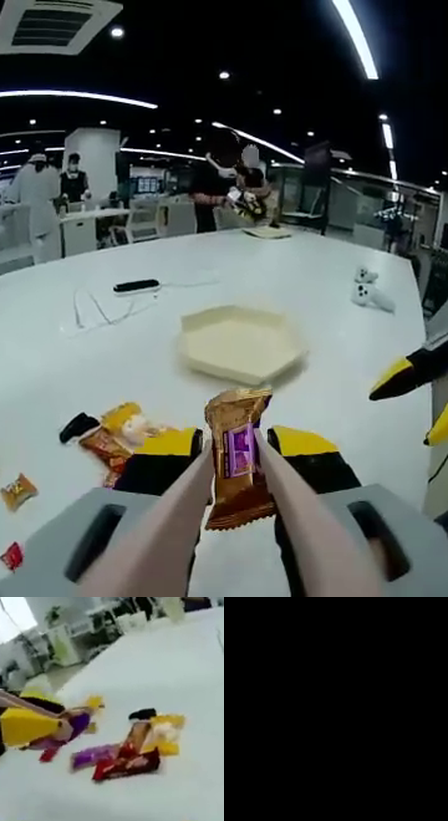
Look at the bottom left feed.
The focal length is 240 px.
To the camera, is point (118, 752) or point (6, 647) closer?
point (118, 752)

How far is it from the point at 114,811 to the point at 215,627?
0.686 m

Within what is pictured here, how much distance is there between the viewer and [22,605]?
442.8 centimetres

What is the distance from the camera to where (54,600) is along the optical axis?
473.8cm

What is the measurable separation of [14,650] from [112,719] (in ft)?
14.585

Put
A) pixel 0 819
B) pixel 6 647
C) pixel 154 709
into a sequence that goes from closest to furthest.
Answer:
1. pixel 0 819
2. pixel 154 709
3. pixel 6 647

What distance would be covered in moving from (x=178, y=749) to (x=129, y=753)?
0.223 feet

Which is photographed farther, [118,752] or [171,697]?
[171,697]

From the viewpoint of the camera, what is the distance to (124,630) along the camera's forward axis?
1075 mm

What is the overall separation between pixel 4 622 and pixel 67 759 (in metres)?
4.754

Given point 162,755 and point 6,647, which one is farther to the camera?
point 6,647

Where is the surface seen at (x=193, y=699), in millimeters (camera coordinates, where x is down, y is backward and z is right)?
(-17, -406, 145)

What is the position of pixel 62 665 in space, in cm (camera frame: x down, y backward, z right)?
(-73.4, -392.5, -82.1)

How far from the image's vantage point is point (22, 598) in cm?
441.4

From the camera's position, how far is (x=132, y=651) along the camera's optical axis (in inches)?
30.82

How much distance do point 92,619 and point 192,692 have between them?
3504 millimetres

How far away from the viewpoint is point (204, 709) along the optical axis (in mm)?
369

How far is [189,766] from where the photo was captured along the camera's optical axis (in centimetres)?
28.4

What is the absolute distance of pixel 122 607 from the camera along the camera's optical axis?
147.29 inches

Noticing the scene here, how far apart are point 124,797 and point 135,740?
0.097m

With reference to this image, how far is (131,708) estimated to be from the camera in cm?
46.3

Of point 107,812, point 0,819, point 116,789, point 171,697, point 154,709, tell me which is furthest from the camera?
point 171,697

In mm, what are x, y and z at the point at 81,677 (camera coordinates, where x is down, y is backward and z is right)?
(-98, -750, -94)
